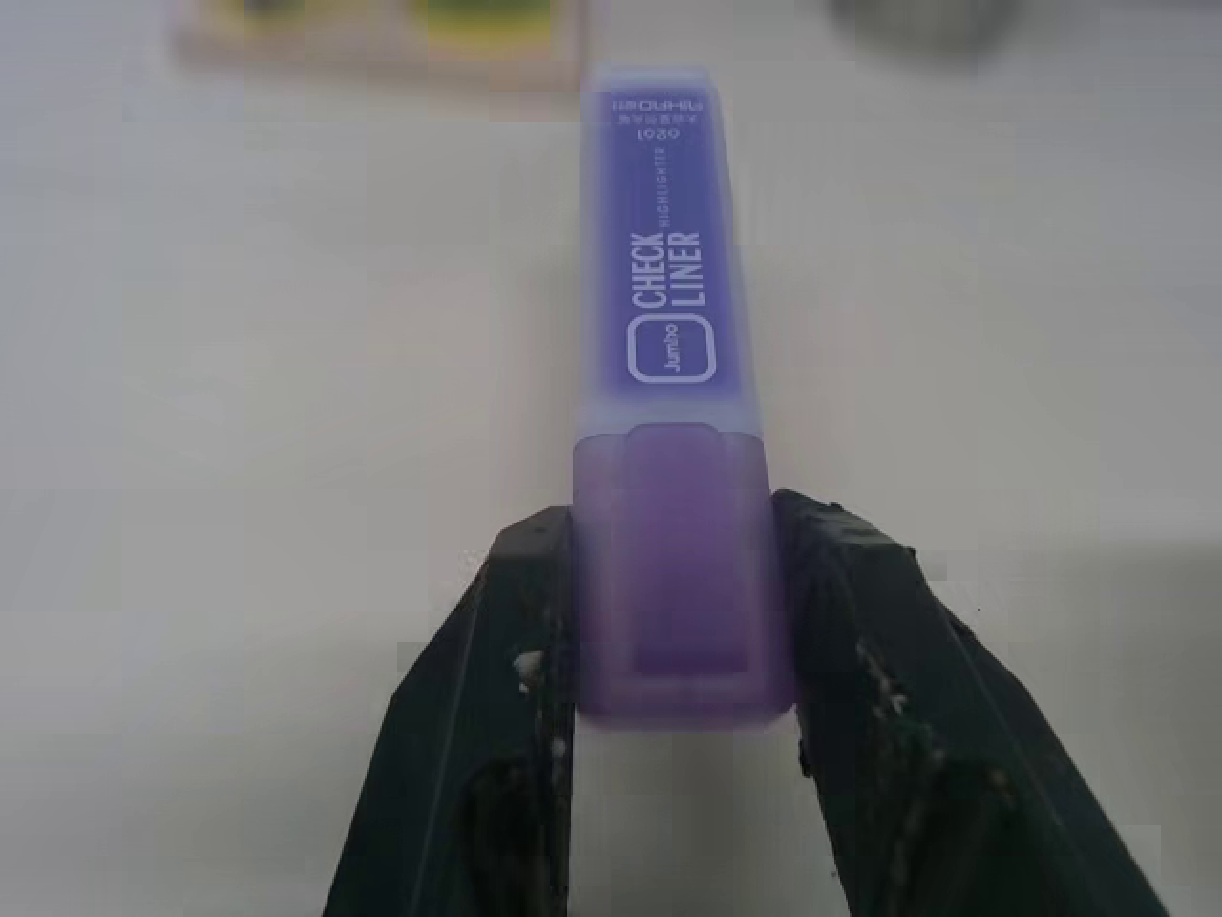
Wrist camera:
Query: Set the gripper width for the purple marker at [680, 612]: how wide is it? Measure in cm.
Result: 2.2 centimeters.
